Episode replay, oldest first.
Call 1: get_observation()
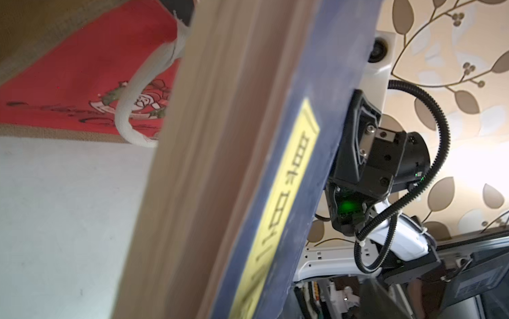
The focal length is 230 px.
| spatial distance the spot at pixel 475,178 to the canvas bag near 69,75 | 93 centimetres. |
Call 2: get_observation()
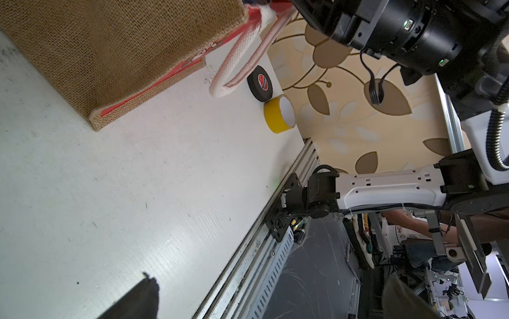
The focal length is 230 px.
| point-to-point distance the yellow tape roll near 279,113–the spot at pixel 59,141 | 43 centimetres. |
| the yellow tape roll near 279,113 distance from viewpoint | 58 centimetres. |
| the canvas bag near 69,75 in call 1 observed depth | 22 centimetres. |
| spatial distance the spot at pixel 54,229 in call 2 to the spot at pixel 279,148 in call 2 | 48 centimetres. |
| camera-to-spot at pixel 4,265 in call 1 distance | 24 centimetres. |
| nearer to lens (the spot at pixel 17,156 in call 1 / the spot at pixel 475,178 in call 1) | The spot at pixel 17,156 in call 1. |
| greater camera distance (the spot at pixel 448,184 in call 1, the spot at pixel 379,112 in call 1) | The spot at pixel 448,184 in call 1. |
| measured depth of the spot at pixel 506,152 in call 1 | 59 centimetres. |
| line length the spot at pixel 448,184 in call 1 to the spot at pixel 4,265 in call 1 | 94 centimetres. |
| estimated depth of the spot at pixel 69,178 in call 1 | 31 centimetres. |
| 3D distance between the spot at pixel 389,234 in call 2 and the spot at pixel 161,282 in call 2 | 133 centimetres. |
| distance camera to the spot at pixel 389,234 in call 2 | 126 centimetres. |
